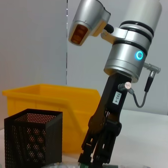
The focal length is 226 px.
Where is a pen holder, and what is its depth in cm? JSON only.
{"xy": [33, 142], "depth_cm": 34.7}
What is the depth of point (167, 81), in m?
0.807
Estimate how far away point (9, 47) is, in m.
0.622
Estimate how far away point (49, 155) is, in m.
0.360
